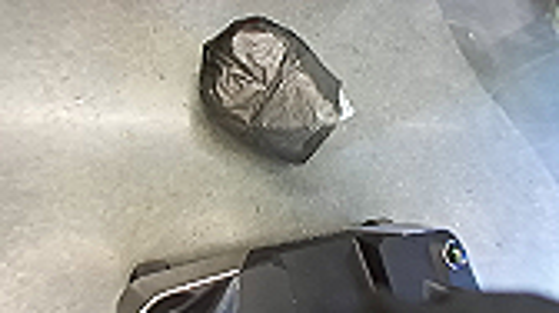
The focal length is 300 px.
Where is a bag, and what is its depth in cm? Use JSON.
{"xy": [271, 88], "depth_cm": 66.7}
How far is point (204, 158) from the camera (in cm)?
77.5
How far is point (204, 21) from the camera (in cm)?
86.9
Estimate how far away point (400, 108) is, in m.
1.14
